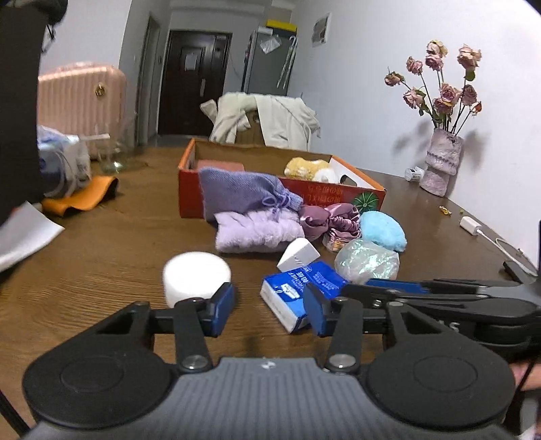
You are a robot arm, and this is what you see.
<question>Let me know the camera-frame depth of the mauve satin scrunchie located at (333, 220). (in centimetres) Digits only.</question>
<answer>34.3</answer>
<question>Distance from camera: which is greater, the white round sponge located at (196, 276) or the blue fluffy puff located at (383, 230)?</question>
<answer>blue fluffy puff</answer>
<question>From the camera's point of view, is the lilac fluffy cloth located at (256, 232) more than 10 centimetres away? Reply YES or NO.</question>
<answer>YES.</answer>
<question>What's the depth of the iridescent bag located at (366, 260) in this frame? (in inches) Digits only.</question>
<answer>9.2</answer>
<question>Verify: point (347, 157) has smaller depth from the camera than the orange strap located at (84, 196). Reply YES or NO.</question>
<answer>NO.</answer>
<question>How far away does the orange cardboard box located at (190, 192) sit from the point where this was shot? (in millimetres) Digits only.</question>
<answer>326</answer>
